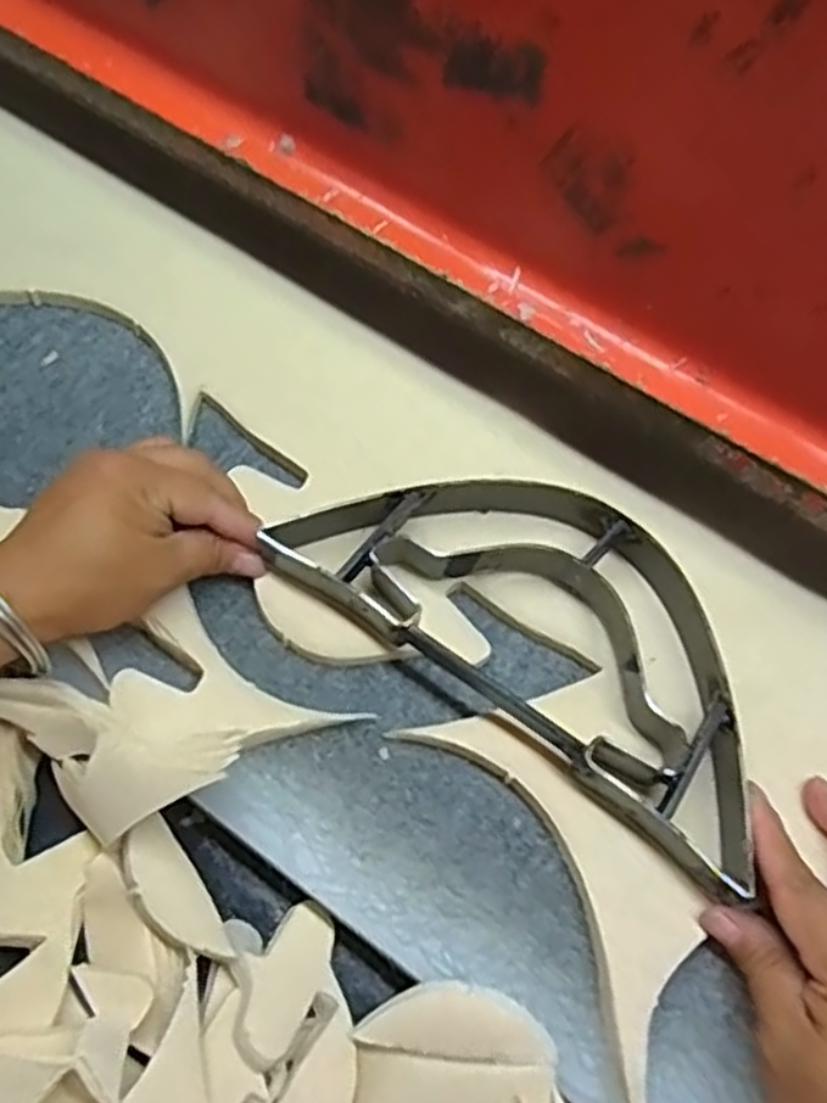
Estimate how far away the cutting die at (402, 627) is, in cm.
41.2
